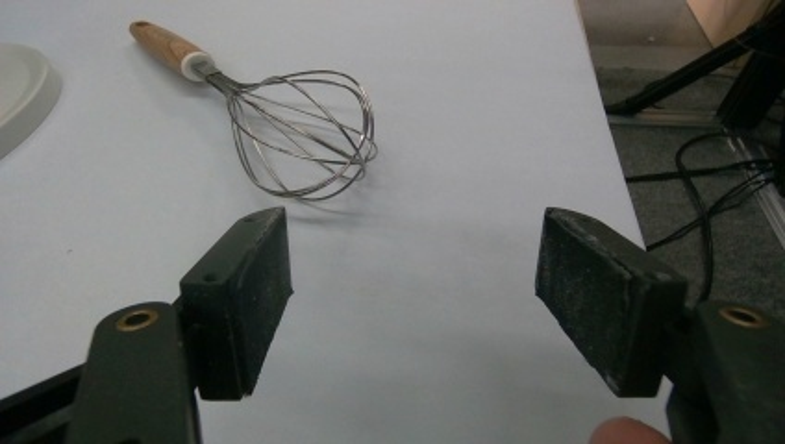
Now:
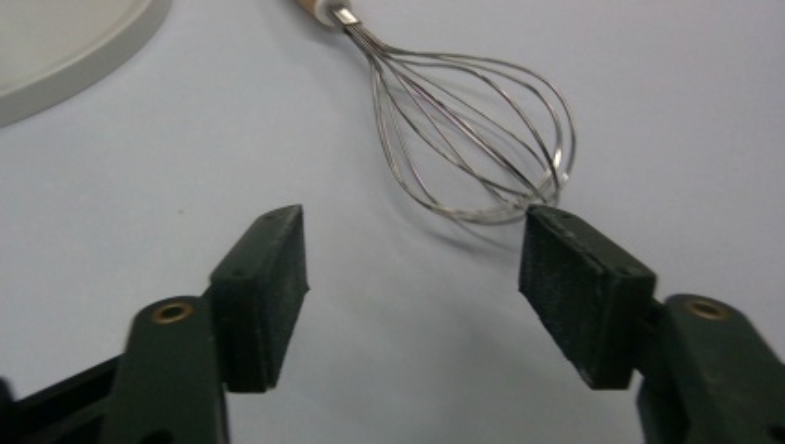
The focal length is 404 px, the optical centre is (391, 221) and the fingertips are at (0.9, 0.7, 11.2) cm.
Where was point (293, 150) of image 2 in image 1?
[170, 183]
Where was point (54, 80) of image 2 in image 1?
out of view
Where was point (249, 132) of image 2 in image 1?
[132, 176]
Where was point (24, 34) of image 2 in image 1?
out of view
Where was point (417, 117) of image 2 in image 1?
[270, 133]
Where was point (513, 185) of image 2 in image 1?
[337, 158]
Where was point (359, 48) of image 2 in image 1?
[221, 92]
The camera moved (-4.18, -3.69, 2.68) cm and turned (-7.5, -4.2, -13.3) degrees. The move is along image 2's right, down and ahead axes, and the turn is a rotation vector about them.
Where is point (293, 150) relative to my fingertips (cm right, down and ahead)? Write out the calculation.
Same point in image 1: (170, 183)
Lens distortion: small
With the camera's turn undone = (170, 183) rotated by (7.5, 4.2, 13.3) degrees = (222, 85)
Disparity in x = 222 - 293 = -71 px
Pixels from centre = 222 - 391 = -169 px
Depth = (focal length * move right - pixels from centre * move ahead) / disparity = (404 * (-4.18) - (-169) * 2.68) / (-71) = (-1688.72 - (-452.92)) / (-71) = -1235.8 / (-71) = 17.4 cm
Right of the camera = (x - centre x) * depth / focal length = (293 - 391) * 17.4 / 404 = -4.2 cm
Down from the camera = (y - centre y) * depth / focal length = (150 - 221) * 17.4 / 404 = -3.1 cm
From the fingertips = (right, down, depth) - fingertips = (-4.2, -3.1, 17.4) - (0.9, 0.7, 11.2) = (-5.1, -3.8, 6.2) cm
Is that point where the fingertips would close? no
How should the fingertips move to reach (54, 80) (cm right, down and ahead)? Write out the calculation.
Same point in image 1: out of view, so can't triangulate
Estimated depth: about 18.5 cm
Right of the camera: about -15.6 cm
Down from the camera: about -6.5 cm
From the fingertips = (right, down, depth) - fingertips = (-15.6, -6.5, 18.5) - (0.9, 0.7, 11.2) = (-16.5, -7.2, 7.3) cm
Is that point where the fingertips would close? no
